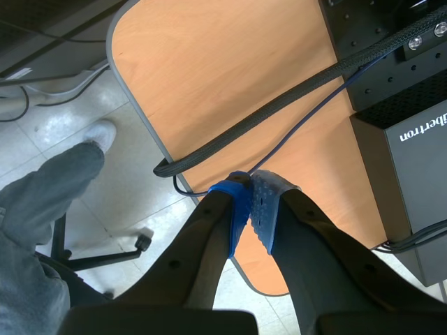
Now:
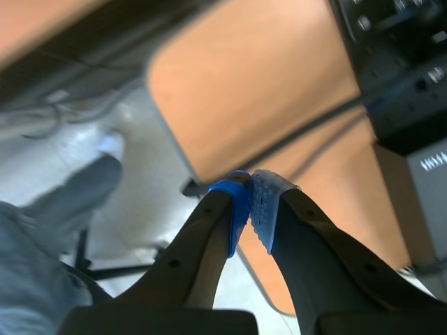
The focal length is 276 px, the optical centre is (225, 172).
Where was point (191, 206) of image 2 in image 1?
[172, 191]
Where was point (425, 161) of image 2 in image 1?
[404, 134]
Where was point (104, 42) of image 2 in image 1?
[65, 10]
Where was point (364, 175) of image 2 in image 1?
[343, 151]
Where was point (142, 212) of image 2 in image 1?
[121, 198]
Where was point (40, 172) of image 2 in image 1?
[11, 159]
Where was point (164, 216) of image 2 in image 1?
[145, 202]
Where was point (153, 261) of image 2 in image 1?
[136, 249]
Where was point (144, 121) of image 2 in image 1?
[121, 104]
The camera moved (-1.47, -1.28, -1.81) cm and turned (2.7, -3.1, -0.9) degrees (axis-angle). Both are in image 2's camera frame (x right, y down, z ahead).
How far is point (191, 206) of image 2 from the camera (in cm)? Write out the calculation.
Match in image 1: (172, 191)
Lens distortion: small
With the camera's turn undone = (172, 191) rotated by (-2.7, 3.1, 0.9) degrees = (187, 203)
Disparity in x = 187 - 191 = -4 px, too small to triangulate
Depth by eye ~ 117.1 cm
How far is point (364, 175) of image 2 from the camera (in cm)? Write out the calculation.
Match in image 1: (343, 151)
Lens distortion: small
With the camera's turn undone = (343, 151) rotated by (-2.7, 3.1, 0.9) degrees = (361, 166)
Disparity in y = 166 - 175 = -9 px, too small to triangulate
Depth by eye ~ 38.0 cm
